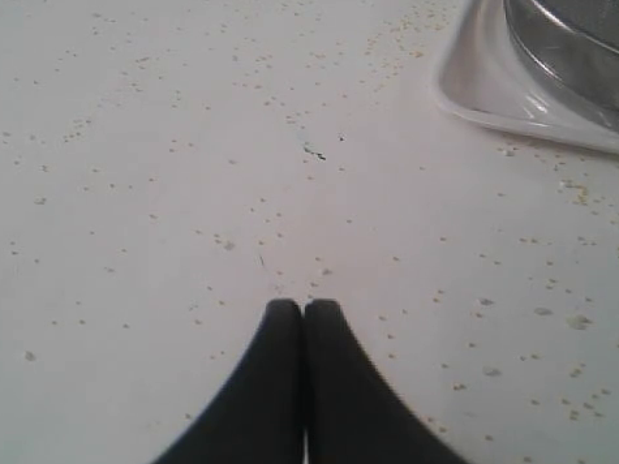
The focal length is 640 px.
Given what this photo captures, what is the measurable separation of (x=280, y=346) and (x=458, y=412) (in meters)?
0.160

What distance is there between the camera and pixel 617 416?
0.772 ft

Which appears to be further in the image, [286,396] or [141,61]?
[141,61]

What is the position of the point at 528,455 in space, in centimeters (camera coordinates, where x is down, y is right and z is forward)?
(7.5, 7.4, 22.9)

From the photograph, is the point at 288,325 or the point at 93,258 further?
the point at 93,258

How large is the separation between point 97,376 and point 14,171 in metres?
0.135

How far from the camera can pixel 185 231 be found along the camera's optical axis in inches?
11.76

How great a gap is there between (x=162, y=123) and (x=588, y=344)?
23.2 centimetres

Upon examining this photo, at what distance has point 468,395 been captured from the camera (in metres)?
0.243

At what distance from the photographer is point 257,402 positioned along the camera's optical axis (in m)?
0.083

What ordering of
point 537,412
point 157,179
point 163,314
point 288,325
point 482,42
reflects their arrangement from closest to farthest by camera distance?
1. point 288,325
2. point 537,412
3. point 163,314
4. point 157,179
5. point 482,42

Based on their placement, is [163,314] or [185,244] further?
[185,244]

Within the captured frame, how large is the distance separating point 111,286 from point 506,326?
16.6 cm

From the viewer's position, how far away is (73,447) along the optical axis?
9.48 inches

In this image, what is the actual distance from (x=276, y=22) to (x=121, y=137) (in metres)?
0.128

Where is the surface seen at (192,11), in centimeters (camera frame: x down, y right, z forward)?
(-14.6, -7.8, 41.4)

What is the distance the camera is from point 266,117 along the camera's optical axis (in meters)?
0.343

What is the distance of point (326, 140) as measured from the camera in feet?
1.082

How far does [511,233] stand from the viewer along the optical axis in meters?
0.285

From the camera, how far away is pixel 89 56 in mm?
391

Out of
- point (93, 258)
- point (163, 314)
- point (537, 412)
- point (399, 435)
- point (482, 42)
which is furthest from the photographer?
point (482, 42)

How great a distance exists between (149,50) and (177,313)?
19.3cm

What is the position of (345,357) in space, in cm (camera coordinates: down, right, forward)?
(1.8, 0.5, 9.5)
